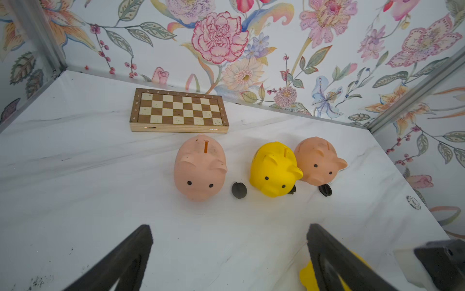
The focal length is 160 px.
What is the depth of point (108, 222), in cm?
27.2
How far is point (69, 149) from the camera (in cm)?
32.4
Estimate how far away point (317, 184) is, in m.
0.390
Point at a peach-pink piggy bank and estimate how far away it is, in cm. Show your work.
Location: (201, 169)
Edges: (175, 161), (225, 174)
Span in pixels = sqrt((225 - 175)^2 + (174 - 161)^2) = 52 px
Real span ≈ 8.7 cm
Depth = focal length * real span / span in pixels = 160 * 8.7 / 52 = 26.8 cm
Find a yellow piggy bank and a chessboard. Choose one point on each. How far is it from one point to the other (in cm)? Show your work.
Yellow piggy bank: at (275, 172), depth ≈ 31.8 cm
Chessboard: at (165, 111), depth ≈ 41.0 cm
Gap across the image ≈ 28.1 cm
Depth gap = 41.0 - 31.8 = 9.2 cm
Distance = sqrt(gap across the image^2 + depth gap^2) = sqrt(28.1^2 + 9.2^2) = 29.6 cm
